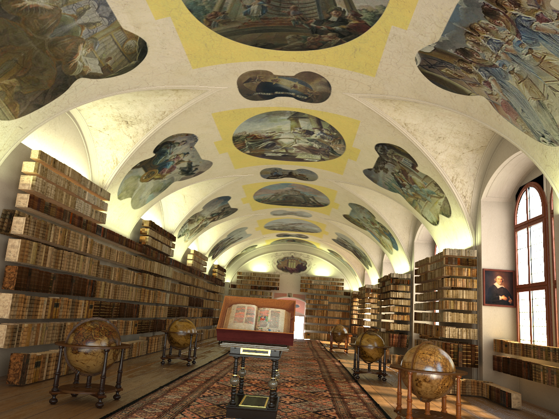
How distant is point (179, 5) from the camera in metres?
9.07

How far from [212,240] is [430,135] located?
61.4 ft

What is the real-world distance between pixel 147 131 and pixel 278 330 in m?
8.05

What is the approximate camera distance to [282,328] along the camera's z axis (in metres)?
7.84

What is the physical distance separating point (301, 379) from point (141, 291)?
24.0 feet

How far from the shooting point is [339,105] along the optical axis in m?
13.1

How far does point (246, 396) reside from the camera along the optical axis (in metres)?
8.82

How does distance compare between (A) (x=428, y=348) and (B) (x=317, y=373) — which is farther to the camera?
(B) (x=317, y=373)

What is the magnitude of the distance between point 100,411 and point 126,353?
297 inches

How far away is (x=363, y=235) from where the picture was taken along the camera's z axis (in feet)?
93.1

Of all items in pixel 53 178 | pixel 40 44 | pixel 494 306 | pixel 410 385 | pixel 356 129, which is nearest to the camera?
pixel 410 385

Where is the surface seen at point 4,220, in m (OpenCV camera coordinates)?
(-5.78, 0.02, 10.15)

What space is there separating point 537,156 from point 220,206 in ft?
53.2

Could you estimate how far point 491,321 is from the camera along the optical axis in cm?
1295

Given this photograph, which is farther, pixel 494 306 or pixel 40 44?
pixel 494 306

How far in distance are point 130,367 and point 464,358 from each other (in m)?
9.03

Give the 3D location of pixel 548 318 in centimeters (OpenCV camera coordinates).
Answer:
(624, 231, 1121)

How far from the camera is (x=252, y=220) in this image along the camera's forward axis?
94.7 ft

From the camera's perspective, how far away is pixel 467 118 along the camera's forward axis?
1193 cm

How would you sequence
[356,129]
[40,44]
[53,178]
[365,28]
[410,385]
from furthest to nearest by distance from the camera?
[356,129] > [53,178] > [365,28] > [40,44] > [410,385]

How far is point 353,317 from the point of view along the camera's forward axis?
36037 millimetres

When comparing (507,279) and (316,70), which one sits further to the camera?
(507,279)

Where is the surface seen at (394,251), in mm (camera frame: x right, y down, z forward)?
(5510, 1531, 23100)
